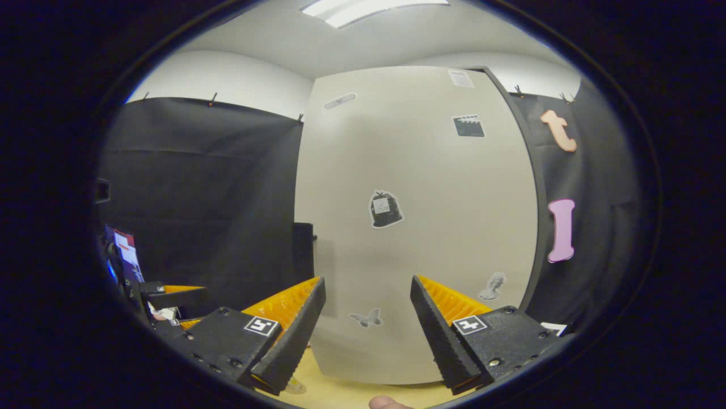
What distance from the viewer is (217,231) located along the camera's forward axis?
0.375 metres

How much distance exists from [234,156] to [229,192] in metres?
0.132

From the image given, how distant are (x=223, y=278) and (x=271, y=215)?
10.14 inches

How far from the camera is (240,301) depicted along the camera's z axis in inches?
13.20

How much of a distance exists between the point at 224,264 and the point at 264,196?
0.243 metres

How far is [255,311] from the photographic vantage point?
80mm

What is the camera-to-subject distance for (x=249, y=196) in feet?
1.317

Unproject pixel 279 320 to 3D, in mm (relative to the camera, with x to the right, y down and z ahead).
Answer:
(-50, 74, 78)

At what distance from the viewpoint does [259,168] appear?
42.5 centimetres

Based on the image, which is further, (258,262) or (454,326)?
(258,262)

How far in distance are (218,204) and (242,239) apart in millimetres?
149

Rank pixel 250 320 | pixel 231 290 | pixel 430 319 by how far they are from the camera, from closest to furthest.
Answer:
pixel 250 320, pixel 430 319, pixel 231 290

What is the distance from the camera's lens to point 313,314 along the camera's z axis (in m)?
0.109

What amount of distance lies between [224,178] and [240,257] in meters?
0.261

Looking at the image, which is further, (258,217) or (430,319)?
(258,217)

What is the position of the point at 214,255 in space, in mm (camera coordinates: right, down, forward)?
(-415, 147, 358)

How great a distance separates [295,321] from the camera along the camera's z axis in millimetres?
80

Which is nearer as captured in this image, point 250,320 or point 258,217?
point 250,320

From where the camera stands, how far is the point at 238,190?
1.328 ft

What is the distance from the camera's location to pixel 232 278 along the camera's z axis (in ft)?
1.145

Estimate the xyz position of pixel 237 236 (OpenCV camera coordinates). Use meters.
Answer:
(-0.326, 0.080, 0.376)

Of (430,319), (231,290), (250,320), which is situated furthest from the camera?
(231,290)

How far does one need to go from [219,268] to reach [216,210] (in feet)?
0.604
